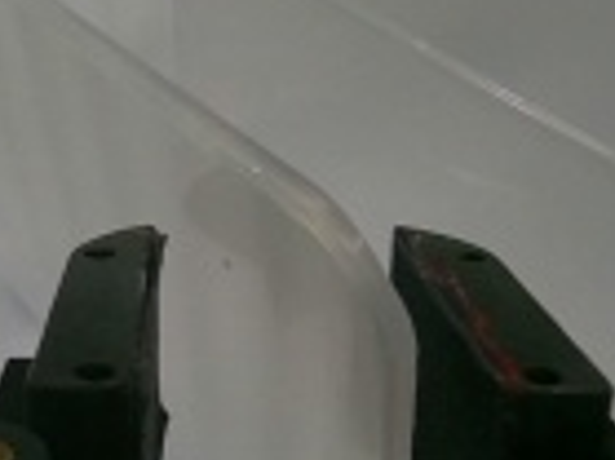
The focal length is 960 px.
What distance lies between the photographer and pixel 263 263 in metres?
0.087

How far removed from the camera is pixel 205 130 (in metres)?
0.085

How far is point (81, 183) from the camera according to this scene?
0.399ft

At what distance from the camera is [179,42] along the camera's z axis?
0.213 m

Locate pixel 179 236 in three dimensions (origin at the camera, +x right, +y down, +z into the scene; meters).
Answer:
(-0.014, 0.001, 0.099)

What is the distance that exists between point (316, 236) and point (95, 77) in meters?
0.033

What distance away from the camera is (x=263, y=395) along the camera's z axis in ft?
0.334

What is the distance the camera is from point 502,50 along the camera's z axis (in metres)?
0.223

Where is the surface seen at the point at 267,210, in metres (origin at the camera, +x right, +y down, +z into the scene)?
(-0.004, -0.002, 0.082)

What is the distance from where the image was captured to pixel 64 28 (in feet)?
0.324

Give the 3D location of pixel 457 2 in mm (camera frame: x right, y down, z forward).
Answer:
(33, -52, 227)

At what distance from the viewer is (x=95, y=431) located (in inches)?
2.78

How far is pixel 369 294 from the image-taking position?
79 mm
